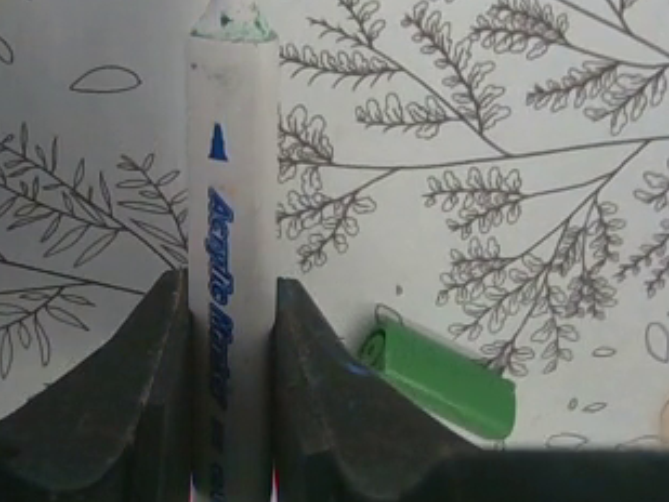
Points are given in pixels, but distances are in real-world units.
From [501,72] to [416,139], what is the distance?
19 millimetres

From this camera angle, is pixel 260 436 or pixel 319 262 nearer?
pixel 260 436

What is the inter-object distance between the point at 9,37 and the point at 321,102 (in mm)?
54

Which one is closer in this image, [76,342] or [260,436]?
[260,436]

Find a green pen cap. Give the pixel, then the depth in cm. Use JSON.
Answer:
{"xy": [436, 381], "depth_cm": 16.4}

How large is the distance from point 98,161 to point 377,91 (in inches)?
1.98

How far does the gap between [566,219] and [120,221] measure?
8.3 cm

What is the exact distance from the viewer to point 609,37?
15.3 centimetres

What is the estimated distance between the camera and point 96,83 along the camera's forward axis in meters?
0.139

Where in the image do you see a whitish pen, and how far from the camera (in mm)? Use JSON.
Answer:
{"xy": [226, 187], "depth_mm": 108}

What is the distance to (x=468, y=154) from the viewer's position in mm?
157

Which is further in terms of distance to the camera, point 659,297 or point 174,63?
point 659,297

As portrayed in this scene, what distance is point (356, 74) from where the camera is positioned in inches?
5.79

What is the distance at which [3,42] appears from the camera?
0.438 feet

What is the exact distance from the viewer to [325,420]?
85 mm

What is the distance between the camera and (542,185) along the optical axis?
16.2 centimetres

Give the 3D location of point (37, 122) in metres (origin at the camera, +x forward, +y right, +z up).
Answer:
(0.139, -0.051, 0.022)

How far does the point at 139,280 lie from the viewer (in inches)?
6.06

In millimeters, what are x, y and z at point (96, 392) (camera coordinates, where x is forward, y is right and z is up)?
(90, -26, -15)
